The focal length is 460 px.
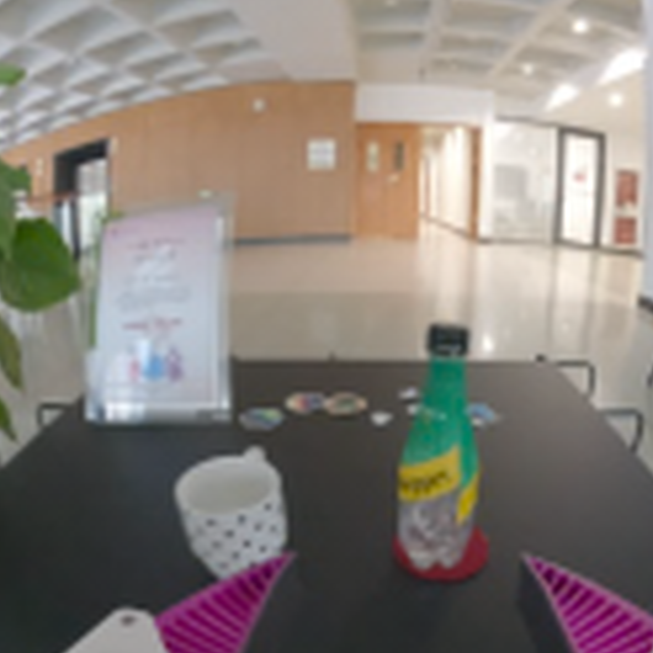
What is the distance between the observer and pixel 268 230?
7.109 metres

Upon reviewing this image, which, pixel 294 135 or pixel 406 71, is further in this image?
pixel 294 135

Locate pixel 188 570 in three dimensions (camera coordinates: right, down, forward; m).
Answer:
(-0.134, 0.212, 0.364)

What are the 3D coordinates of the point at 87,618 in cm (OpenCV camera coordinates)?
(-21.9, 23.2, 29.4)

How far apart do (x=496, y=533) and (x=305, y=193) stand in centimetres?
696.2

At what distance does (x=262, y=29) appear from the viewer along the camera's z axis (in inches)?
174.34

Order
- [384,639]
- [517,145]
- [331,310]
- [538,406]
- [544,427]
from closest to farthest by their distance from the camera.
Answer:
1. [384,639]
2. [544,427]
3. [538,406]
4. [331,310]
5. [517,145]

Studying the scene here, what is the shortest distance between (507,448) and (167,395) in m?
0.486

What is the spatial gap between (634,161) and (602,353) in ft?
16.091

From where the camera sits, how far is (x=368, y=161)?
683.1 cm

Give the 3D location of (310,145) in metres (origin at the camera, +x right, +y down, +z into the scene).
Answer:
(-0.331, -2.795, 6.823)

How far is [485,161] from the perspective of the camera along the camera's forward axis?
6336mm

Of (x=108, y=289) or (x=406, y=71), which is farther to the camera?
(x=406, y=71)

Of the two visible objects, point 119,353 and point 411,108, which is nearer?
point 119,353

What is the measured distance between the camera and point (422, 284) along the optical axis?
4.301 metres

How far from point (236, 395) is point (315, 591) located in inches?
17.58

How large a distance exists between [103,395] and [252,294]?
3.414m

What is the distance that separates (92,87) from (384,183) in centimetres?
506.2

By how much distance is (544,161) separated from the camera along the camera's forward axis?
6146 mm

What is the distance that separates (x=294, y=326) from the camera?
10.015 ft

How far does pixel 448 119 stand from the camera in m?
6.553

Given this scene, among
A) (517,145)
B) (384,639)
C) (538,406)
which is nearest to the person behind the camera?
(384,639)

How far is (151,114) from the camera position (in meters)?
6.885
